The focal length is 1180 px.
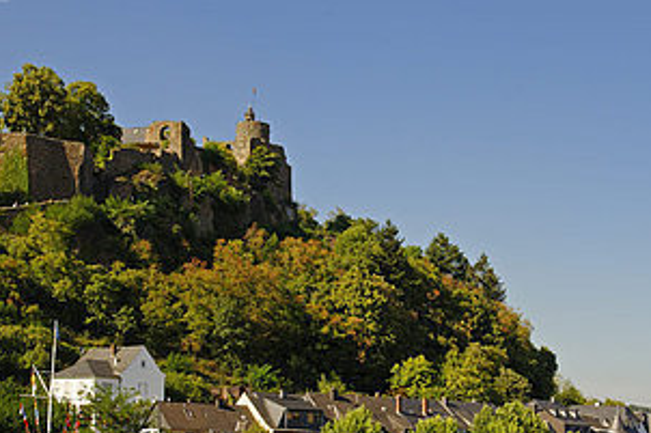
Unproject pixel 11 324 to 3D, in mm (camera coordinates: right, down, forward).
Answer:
(-20625, 7099, 77514)

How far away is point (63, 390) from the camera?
242 feet

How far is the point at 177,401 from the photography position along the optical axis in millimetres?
78660

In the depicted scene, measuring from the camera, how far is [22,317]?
79278 millimetres

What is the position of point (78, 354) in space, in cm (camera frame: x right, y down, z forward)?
(-1647, 921, 7852)

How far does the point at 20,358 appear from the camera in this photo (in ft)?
239

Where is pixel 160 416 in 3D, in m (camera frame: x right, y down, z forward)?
(-10.27, 12.49, 73.09)

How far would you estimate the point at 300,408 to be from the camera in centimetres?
7793

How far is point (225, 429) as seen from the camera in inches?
2941

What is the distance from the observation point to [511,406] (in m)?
76.1

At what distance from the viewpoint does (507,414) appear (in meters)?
74.9

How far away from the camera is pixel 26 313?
79.7m
